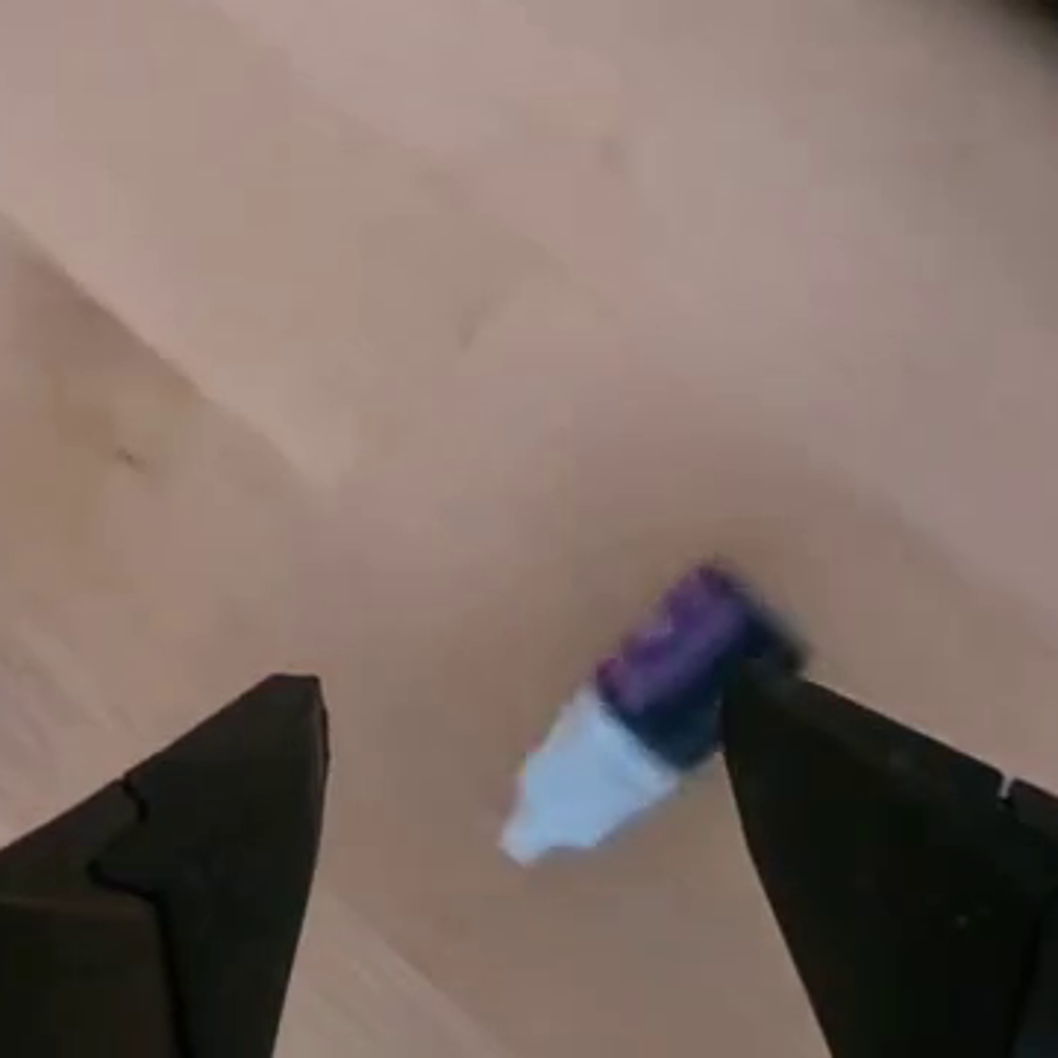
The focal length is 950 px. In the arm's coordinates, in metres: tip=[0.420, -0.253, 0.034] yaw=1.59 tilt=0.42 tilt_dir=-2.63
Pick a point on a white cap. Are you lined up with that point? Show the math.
White cap: at (592, 780)
Spot straight below the gripper: (552, 661)
Error right in the picture ≈ 0.006 m
Error up in the picture ≈ -0.016 m
Picture right, in the arm's axes = (cos(yaw), sin(yaw)) = (cos(1.59), sin(1.59)) = (-0.019, 1.000)
Picture up, in the arm's axes = (-sin(yaw), cos(yaw)) = (-1.000, -0.019)
Move = error right × picture right + error up × picture up = 0.006 × (-0.019, 1.000) + (-0.016) × (-1.000, -0.019) = (0.016, 0.006) m
Goal = tip + move = (0.420, -0.253) + (0.016, 0.006) = (0.436, -0.247) m
Length of the move = √(0.016² + 0.006²) = 0.017 m
Lined up (within 0.02 m)? 0.017 < 0.02, so yes
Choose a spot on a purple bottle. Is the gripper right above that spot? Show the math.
Purple bottle: at (639, 724)
Spot straight below the gripper: (552, 661)
Error right in the picture ≈ 0.012 m
Error up in the picture ≈ -0.007 m
Picture right, in the arm's axes = (cos(yaw), sin(yaw)) = (cos(1.59), sin(1.59)) = (-0.019, 1.000)
Picture up, in the arm's axes = (-sin(yaw), cos(yaw)) = (-1.000, -0.019)
Move = error right × picture right + error up × picture up = 0.012 × (-0.019, 1.000) + (-0.007) × (-1.000, -0.019) = (0.007, 0.012) m
Goal = tip + move = (0.420, -0.253) + (0.007, 0.012) = (0.427, -0.241) m
Length of the move = √(0.007² + 0.012²) = 0.014 m
Lined up (within 0.02 m)? 0.014 < 0.02, so yes
